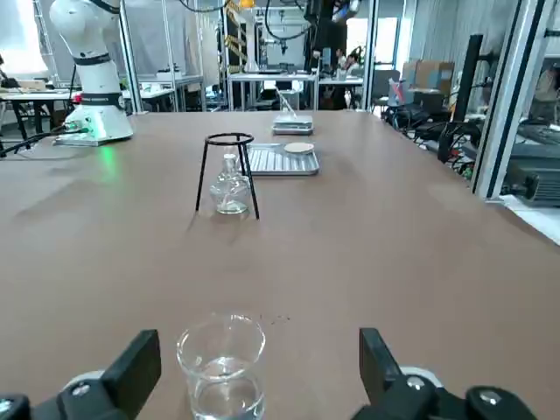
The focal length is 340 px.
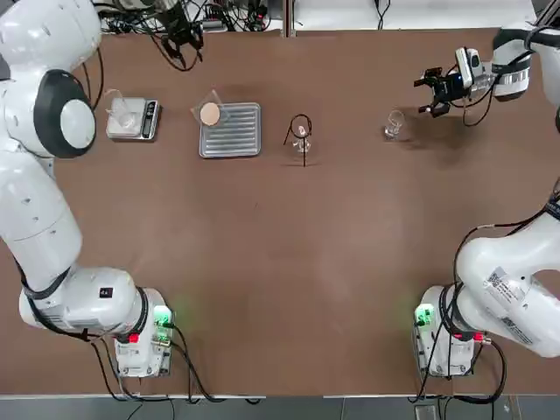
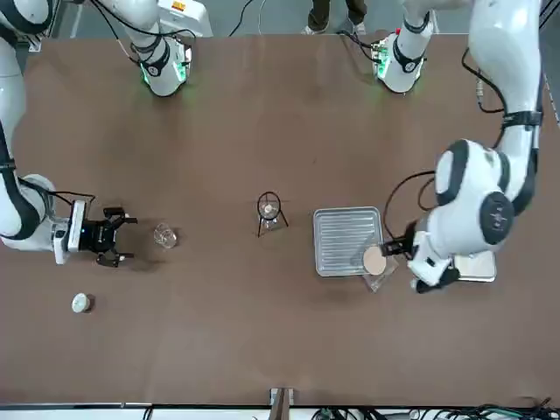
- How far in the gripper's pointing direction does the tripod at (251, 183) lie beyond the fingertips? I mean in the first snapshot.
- 16.1 inches
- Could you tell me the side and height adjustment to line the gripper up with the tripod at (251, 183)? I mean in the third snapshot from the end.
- Left: 1.6 inches and up: 2.1 inches
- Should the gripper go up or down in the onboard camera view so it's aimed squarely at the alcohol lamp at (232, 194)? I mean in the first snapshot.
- Up
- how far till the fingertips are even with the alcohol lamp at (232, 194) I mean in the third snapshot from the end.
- 16.5 inches
